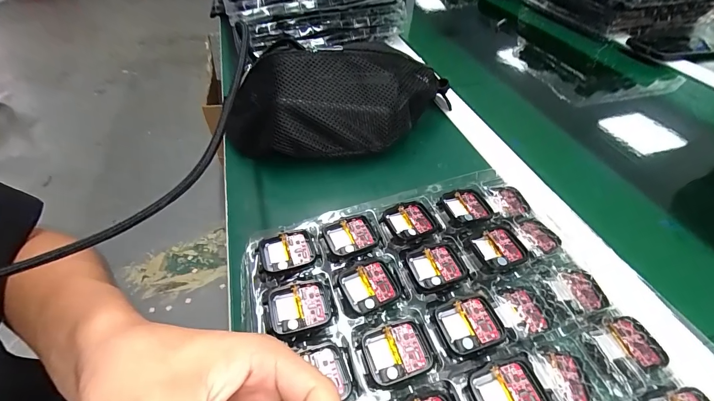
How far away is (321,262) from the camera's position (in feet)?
0.895

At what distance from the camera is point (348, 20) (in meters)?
0.563

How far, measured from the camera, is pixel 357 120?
1.189 ft

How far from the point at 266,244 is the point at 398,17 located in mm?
513

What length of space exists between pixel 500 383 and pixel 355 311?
0.104 m

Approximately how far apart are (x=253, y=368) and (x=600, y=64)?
851 mm

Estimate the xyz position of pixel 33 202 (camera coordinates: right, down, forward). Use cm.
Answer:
(-29.8, 0.1, 30.6)

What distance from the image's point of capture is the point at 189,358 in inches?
6.17

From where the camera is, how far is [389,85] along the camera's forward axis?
1.200ft

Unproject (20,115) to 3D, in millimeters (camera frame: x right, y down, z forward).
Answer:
(-1741, -438, 1715)

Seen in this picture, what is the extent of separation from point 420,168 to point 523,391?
0.792 feet

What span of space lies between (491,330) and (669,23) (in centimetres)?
80.8

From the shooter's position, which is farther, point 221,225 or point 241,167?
point 221,225

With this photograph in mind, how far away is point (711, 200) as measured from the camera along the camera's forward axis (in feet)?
2.279

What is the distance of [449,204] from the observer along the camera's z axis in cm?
31.2

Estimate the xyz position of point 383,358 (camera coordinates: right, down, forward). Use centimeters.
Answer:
(1.8, 10.6, 22.2)

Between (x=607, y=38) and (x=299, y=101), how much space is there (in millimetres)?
677

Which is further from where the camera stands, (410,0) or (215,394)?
(410,0)

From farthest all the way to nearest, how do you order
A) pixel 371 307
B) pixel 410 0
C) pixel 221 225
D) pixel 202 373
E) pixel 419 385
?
pixel 410 0, pixel 221 225, pixel 371 307, pixel 419 385, pixel 202 373

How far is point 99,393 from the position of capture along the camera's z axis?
139 millimetres

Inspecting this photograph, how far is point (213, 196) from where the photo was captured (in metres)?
1.160

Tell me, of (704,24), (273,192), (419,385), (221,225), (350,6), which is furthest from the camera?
(221,225)

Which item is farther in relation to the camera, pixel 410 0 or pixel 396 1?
pixel 410 0
